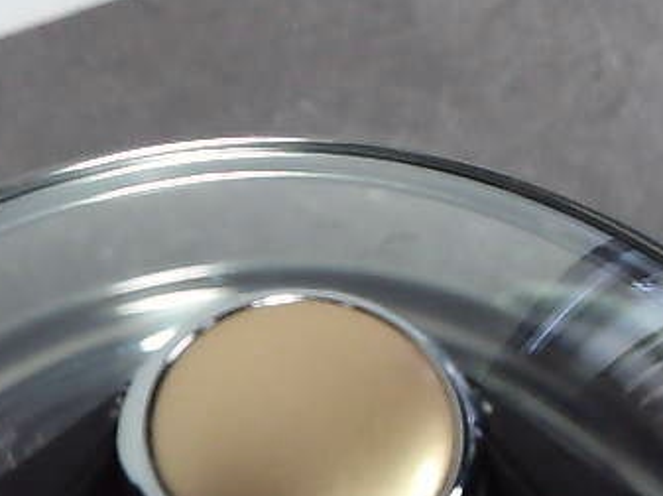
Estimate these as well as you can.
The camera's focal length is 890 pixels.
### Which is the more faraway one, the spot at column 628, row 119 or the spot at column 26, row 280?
spot at column 628, row 119

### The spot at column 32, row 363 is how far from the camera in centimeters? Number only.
16.7

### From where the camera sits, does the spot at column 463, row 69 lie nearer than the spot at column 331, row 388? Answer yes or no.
no

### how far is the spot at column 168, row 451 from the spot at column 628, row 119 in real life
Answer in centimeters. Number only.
50.0

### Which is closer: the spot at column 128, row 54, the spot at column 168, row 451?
spot at column 168, row 451

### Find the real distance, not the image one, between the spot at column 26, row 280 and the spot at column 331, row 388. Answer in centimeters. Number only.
8.9

